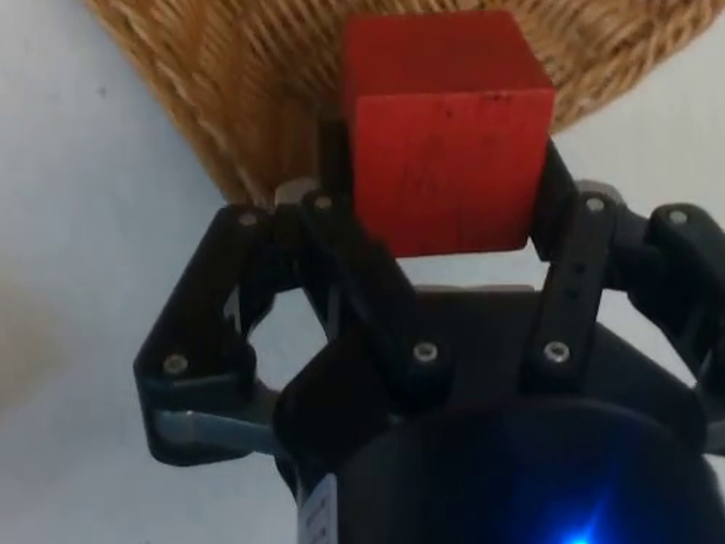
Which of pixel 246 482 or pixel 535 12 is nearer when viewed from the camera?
pixel 535 12

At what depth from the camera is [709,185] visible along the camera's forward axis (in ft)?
1.397

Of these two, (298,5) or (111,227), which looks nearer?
(298,5)

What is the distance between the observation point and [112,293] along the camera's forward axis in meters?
0.408

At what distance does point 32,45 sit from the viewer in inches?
13.13

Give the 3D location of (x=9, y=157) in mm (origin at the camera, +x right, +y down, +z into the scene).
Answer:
(-145, -47, 359)

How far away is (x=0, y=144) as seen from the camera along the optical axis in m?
0.355

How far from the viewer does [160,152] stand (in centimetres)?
36.8

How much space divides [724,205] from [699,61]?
0.082m

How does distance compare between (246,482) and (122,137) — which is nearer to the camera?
(122,137)

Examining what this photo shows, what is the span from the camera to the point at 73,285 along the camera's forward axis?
402 mm

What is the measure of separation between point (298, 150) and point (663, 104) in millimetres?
168

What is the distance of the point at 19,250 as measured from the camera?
38.6cm

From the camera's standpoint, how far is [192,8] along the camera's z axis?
0.301 metres

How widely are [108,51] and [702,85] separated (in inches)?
9.83

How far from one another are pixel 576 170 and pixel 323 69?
133 mm

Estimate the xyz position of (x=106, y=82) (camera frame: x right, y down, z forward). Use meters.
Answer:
(-0.101, -0.075, 0.346)
